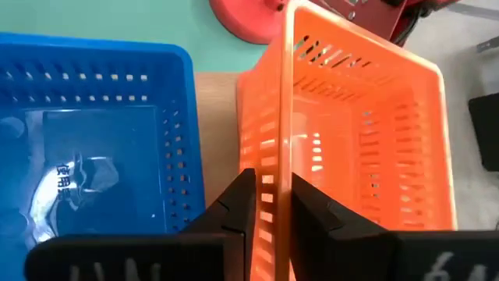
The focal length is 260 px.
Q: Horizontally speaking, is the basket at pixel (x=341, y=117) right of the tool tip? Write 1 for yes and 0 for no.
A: 1
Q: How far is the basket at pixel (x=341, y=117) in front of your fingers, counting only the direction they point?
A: 87mm
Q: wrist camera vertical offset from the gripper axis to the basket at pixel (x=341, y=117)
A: up by 5mm
